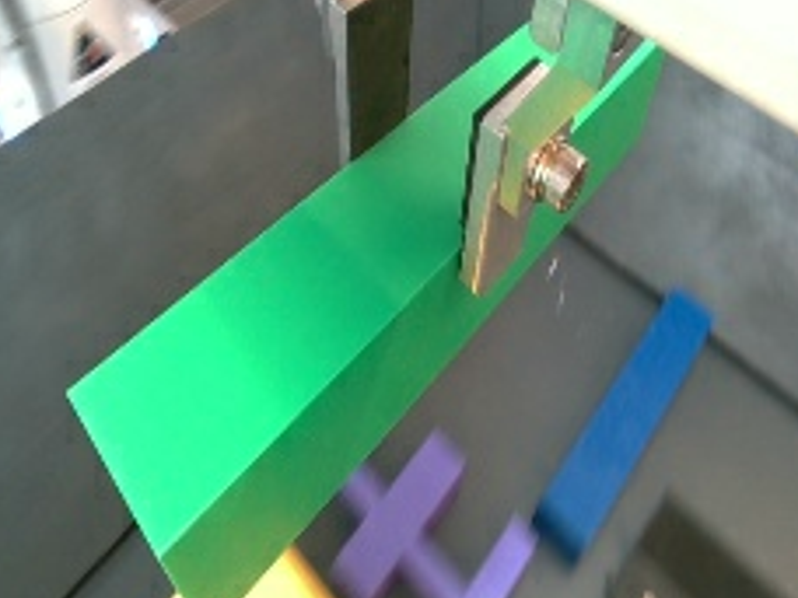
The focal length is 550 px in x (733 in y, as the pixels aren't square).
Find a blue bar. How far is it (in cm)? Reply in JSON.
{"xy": [596, 470], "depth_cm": 38.4}
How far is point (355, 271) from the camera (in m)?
0.15
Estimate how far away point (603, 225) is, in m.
0.53
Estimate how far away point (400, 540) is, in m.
0.37
